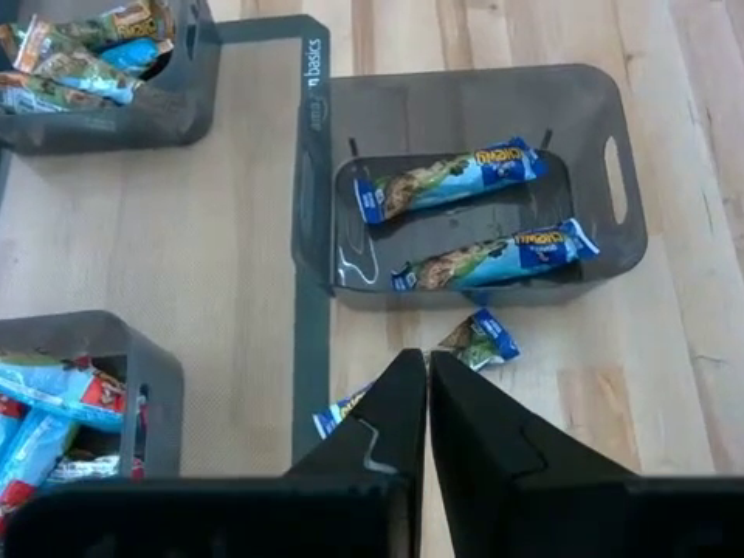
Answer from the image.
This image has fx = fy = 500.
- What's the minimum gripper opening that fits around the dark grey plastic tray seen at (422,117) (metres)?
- about 0.211 metres
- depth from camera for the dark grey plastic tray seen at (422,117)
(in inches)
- about 14.6 inches
